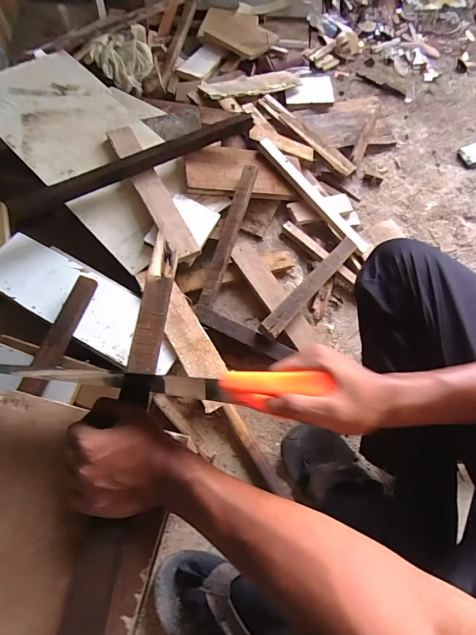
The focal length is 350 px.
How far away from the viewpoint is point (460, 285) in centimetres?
47.5

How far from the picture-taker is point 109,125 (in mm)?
770

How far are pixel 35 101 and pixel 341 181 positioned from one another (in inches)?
28.48

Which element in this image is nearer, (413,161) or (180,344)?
(180,344)

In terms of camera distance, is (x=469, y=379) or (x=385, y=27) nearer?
(x=469, y=379)

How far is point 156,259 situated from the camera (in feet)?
1.566

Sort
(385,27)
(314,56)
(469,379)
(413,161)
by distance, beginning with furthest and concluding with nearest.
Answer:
(385,27)
(314,56)
(413,161)
(469,379)

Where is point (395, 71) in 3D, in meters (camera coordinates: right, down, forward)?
(0.514, -0.802, 1.151)

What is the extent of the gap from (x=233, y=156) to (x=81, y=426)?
0.668 metres

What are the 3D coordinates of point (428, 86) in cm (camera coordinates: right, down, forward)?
(61.5, -74.6, 114.0)

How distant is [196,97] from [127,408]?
0.871m

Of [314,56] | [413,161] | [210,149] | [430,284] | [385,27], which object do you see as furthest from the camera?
[385,27]

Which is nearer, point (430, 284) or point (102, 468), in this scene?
point (102, 468)

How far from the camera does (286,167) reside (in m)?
0.815

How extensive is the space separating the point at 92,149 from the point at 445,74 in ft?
3.839

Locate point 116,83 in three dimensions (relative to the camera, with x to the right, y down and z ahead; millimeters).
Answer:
(-309, -597, 899)

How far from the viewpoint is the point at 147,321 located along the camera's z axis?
42.9 centimetres

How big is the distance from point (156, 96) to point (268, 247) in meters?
0.496

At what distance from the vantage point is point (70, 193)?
68.4 cm

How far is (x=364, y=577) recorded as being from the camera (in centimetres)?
21.1

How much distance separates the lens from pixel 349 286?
0.794m

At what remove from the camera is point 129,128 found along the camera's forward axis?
75.5cm

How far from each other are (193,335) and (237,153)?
44.6 centimetres
